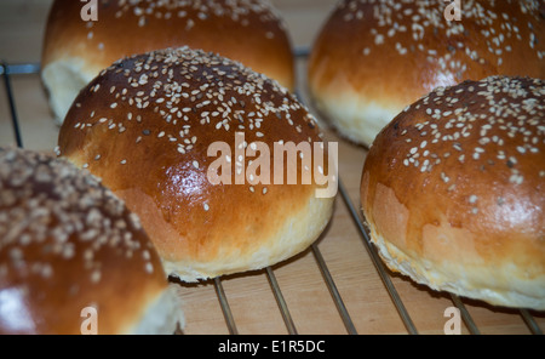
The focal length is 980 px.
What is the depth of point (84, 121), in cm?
35.2
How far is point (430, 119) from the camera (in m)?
0.35
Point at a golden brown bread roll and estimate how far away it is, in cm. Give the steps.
Position in the image: (177, 159)
Edge pixels: (95, 79), (308, 244)
Size in pixels = sqrt((308 - 95)^2 + (244 - 79)^2) = 269 px
Actual size: about 9.3 cm
Distance = focal length * actual size / size in pixels = 980 * 9.3 / 269 = 33.9 cm
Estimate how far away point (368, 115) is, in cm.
40.9
